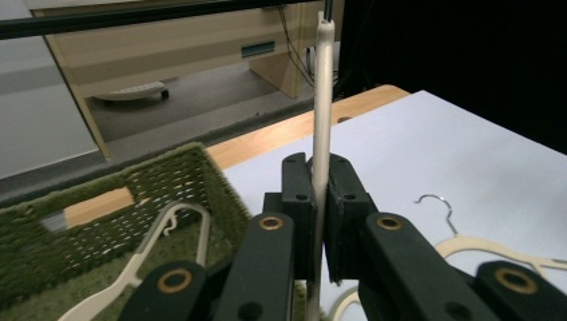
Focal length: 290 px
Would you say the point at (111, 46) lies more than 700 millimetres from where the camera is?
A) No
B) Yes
B)
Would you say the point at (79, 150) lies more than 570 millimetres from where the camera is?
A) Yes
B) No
A)
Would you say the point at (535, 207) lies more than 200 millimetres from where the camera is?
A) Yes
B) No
A)
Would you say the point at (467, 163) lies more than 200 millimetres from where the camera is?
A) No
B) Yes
B)
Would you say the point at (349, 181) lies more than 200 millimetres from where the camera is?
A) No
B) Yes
A)
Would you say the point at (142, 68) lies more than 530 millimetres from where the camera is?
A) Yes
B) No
A)
